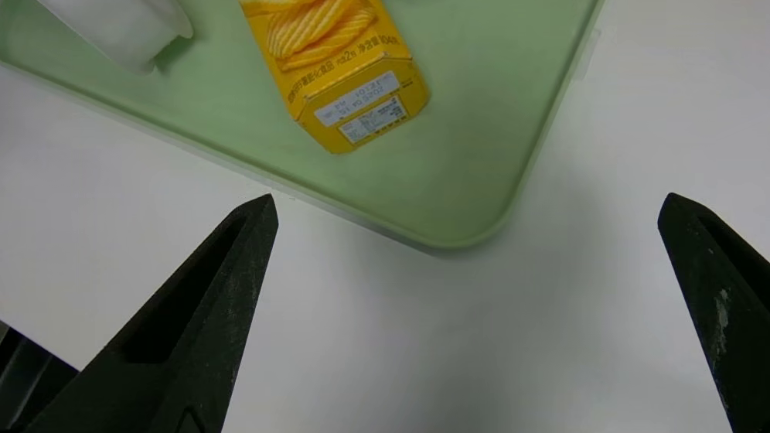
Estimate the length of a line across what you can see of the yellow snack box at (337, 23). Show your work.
Actual span ≈ 5.9 cm
Edge pixels: (266, 60), (380, 2)
Span in the image = √((380 - 266)² + (60 - 2)²) = 128 px
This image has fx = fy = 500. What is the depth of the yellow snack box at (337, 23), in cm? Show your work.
Distance = focal length · actual span / span in the image = 500 · 5.9 / 128 = 23.0 cm
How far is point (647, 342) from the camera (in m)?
0.224
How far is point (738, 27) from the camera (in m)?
0.244
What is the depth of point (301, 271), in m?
0.267
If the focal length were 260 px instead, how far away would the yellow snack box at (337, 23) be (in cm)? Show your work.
Distance = focal length · actual span / span in the image = 260 · 5.9 / 128 = 12.0 cm
